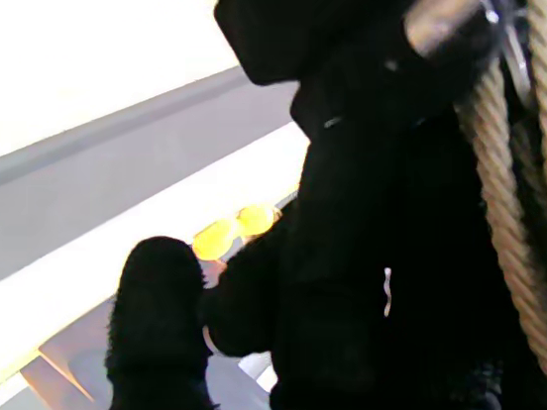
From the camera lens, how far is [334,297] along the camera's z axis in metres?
0.098

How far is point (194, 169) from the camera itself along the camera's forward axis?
1.792 ft

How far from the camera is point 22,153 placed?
486 mm

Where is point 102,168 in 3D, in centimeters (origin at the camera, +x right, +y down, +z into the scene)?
(-13.7, -2.8, 50.8)

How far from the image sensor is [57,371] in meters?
0.394

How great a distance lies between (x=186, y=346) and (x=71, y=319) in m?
0.330

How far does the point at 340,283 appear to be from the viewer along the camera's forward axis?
9.9 cm

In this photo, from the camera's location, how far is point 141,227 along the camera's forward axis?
48.6cm

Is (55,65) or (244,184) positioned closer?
(55,65)

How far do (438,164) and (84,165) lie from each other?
0.442m

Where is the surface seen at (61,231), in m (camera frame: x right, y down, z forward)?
(-0.154, 0.022, 0.459)

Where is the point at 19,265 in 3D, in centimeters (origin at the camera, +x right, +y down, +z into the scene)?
(-17.2, 4.5, 43.1)

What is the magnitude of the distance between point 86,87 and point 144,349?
0.396m

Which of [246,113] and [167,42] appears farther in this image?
[246,113]

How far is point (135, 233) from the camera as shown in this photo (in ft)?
1.573

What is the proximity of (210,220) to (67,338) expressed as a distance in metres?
0.157

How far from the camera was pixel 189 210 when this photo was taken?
1.687ft

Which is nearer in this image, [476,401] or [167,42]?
[476,401]

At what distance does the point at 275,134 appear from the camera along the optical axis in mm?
623

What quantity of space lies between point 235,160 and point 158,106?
0.287 ft

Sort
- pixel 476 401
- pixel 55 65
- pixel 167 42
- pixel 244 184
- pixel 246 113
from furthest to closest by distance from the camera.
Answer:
pixel 246 113 > pixel 244 184 > pixel 167 42 > pixel 55 65 > pixel 476 401

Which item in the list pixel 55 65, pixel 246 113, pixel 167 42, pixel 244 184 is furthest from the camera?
pixel 246 113

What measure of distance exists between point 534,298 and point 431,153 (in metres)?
0.034
